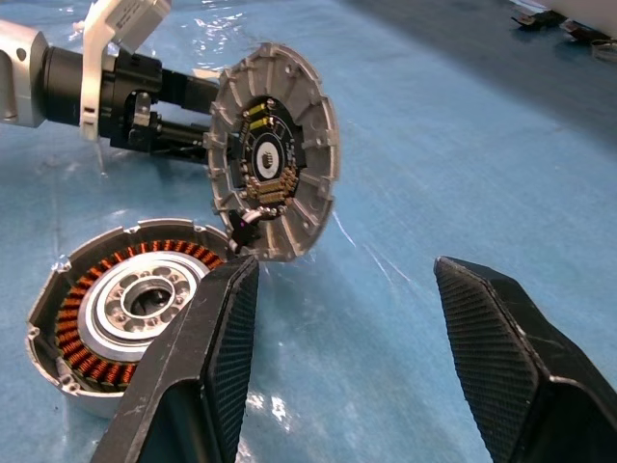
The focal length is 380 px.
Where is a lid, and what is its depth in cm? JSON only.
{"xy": [273, 137], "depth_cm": 16.6}
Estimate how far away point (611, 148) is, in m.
0.326
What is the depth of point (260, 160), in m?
0.175
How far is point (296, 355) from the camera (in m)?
0.185
